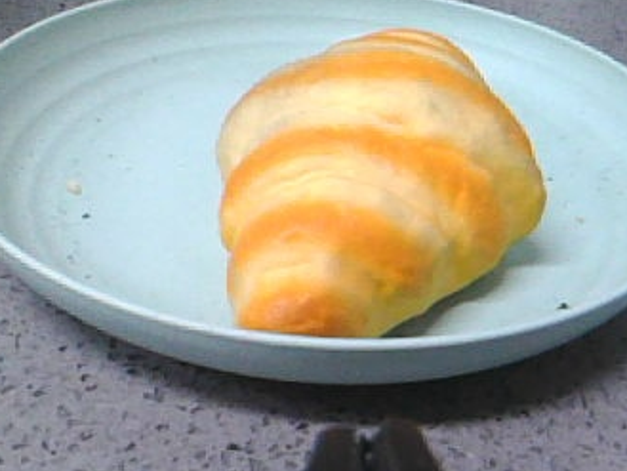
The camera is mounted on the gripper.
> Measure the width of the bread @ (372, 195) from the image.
7.8 cm
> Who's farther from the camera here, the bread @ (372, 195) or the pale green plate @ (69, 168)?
the pale green plate
